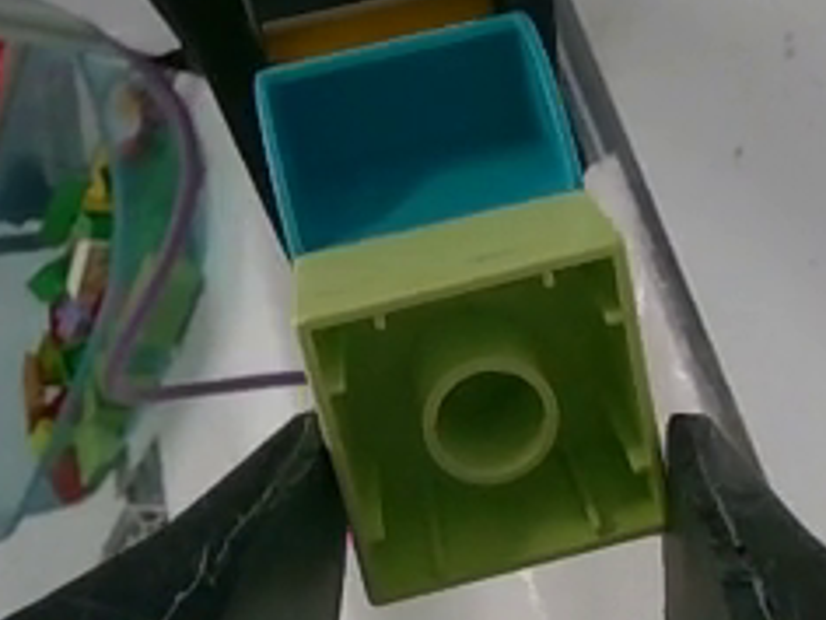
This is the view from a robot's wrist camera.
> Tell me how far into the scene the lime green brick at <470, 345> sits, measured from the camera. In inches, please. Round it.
5 inches from the camera.
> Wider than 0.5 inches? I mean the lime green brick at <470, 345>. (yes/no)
yes
